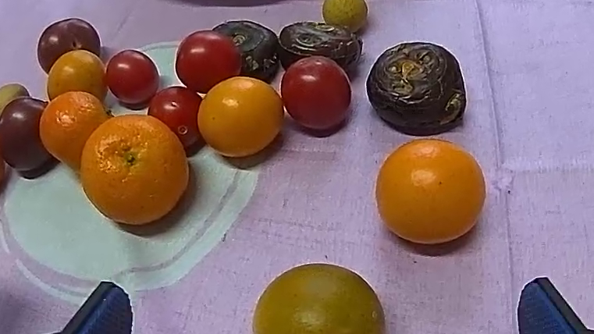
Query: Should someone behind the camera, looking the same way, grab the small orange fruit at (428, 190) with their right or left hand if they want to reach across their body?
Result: Left.
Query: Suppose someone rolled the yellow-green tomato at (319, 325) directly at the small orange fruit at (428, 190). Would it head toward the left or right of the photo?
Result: Right.
